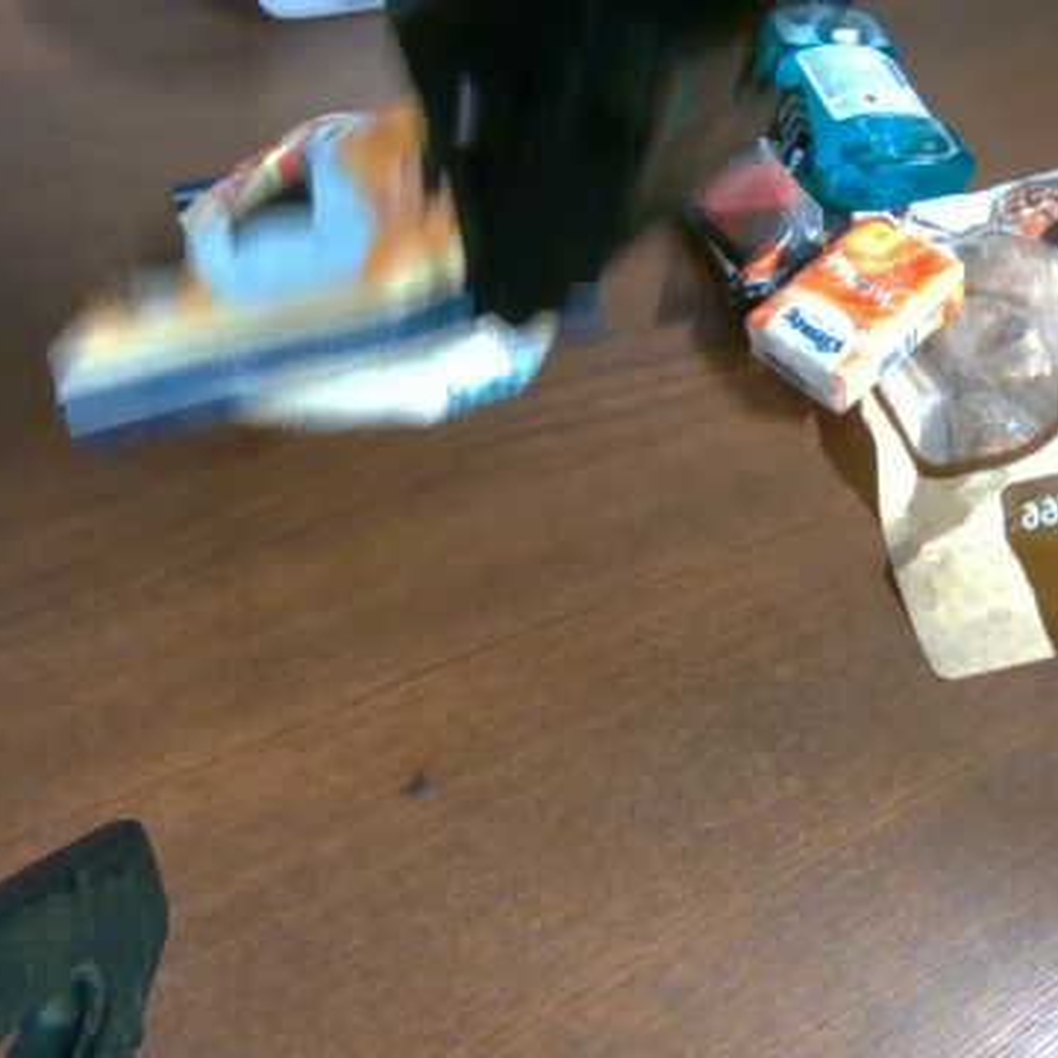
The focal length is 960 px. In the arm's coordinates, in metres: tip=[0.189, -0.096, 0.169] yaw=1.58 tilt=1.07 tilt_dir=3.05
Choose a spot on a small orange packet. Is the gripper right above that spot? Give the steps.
Small orange packet: pixel (874, 295)
Going straight down, the gripper lands: below the picture
Error right in the picture ≈ 0.122 m
Error up in the picture ≈ 0.264 m
Picture right, in the arm's axes = (cos(yaw), sin(yaw)) = (cos(1.58), sin(1.58)) = (-0.009, 1.000)
Picture up, in the arm's axes = (-sin(yaw), cos(yaw)) = (-1.000, -0.009)
Move = error right × picture right + error up × picture up = 0.122 × (-0.009, 1.000) + 0.264 × (-1.000, -0.009) = (-0.265, 0.120) m
New position = tip + move = (0.189, -0.096) + (-0.265, 0.120) = (-0.076, 0.024) m
Distance to move = √((-0.265)² + 0.120²) = 0.291 m
Lined up (within 0.02 m)? 0.291 ≥ 0.02, so no
